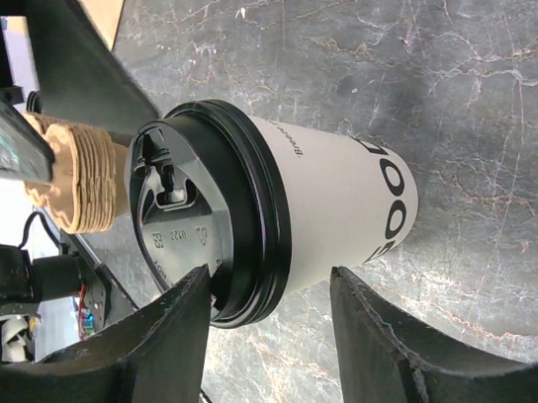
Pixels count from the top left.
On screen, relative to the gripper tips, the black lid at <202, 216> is higher.
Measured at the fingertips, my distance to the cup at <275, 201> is 3.1 cm.
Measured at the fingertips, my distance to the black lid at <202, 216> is 3.2 cm.
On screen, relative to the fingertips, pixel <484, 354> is lower.
